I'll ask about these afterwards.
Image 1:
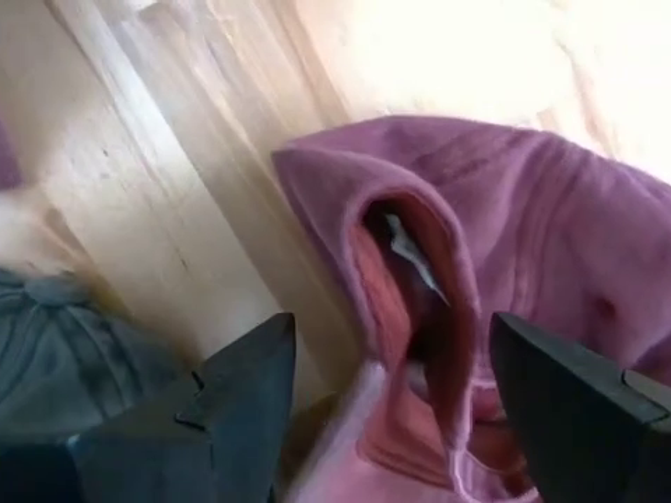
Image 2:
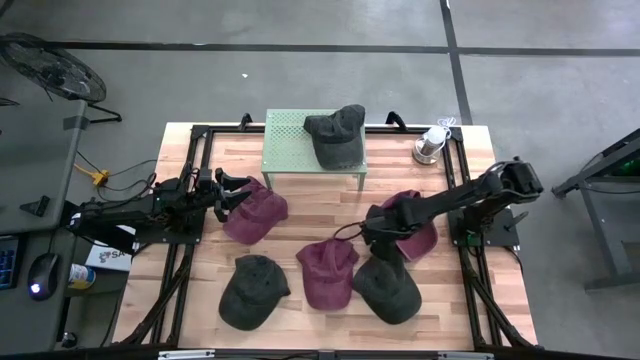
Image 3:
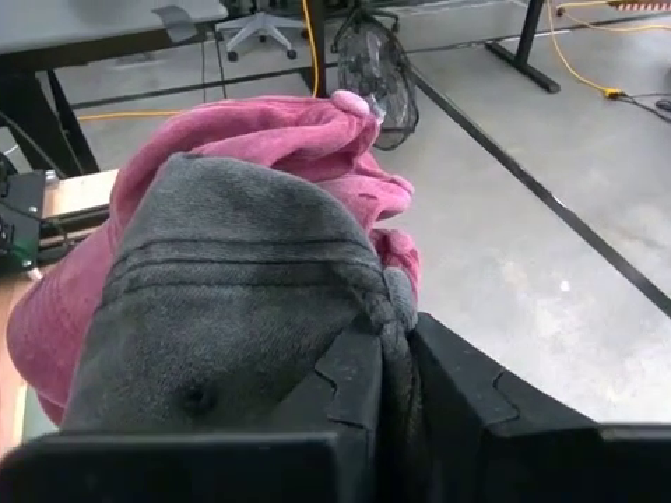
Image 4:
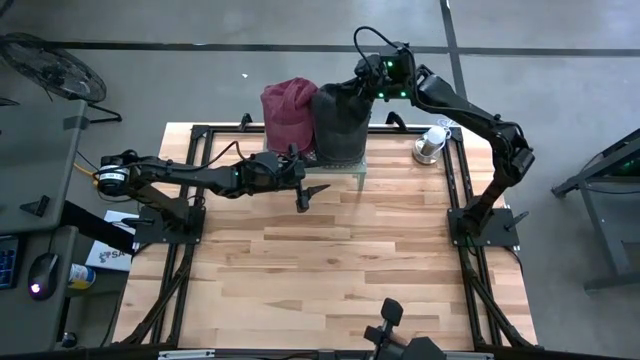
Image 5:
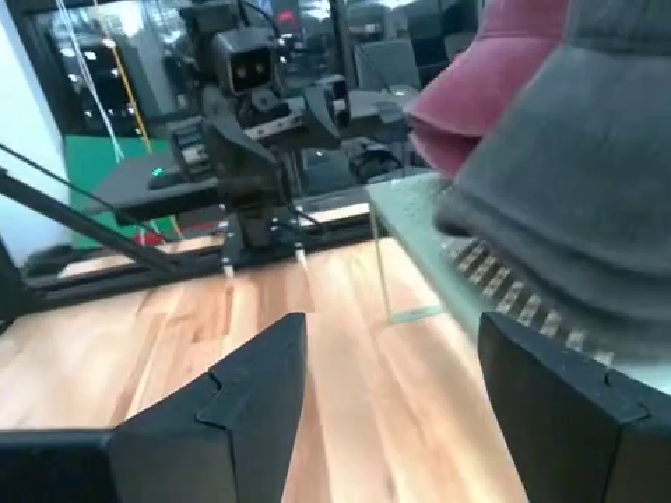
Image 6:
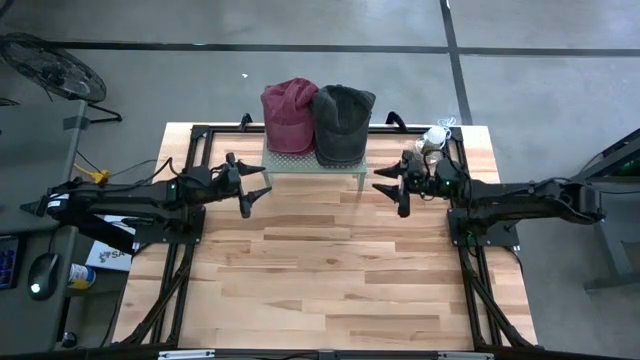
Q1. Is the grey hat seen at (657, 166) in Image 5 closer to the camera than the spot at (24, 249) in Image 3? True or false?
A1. true

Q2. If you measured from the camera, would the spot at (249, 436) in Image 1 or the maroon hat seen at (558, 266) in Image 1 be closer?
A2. spot at (249, 436) in Image 1

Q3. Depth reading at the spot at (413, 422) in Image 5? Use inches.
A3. 14.0

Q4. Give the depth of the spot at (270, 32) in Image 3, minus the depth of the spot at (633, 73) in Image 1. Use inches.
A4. 115.6

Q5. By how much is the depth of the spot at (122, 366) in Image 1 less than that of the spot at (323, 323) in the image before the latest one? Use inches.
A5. 15.0

